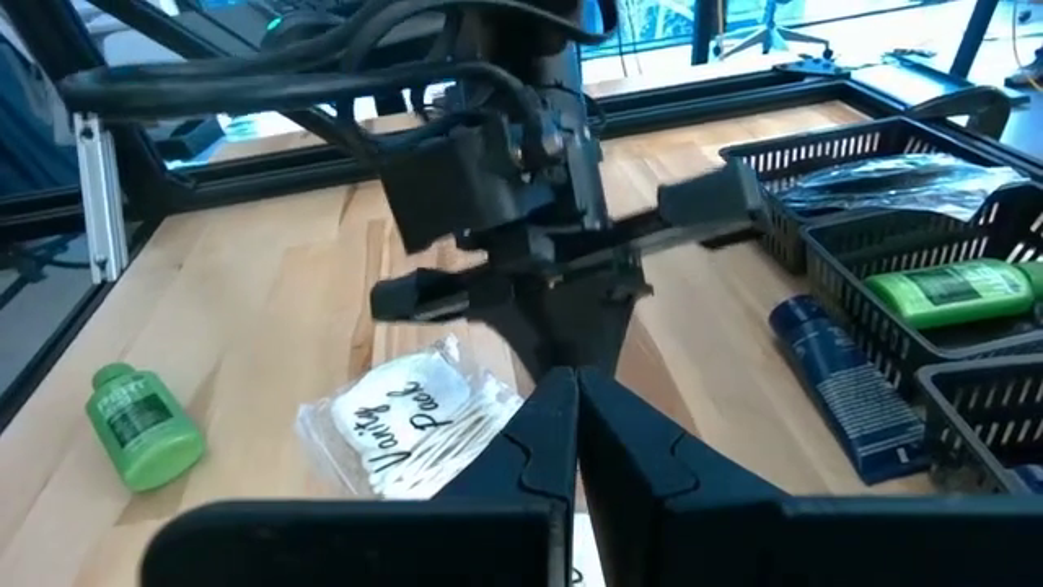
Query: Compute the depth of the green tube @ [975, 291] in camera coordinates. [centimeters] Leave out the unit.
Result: 29.1
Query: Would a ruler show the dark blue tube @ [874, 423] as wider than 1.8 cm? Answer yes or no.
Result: yes
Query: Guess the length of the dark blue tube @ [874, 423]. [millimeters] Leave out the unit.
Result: 100
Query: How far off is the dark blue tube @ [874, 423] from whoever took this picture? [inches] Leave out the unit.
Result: 9.8
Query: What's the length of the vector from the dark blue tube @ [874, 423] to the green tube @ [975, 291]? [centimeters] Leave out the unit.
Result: 11.2
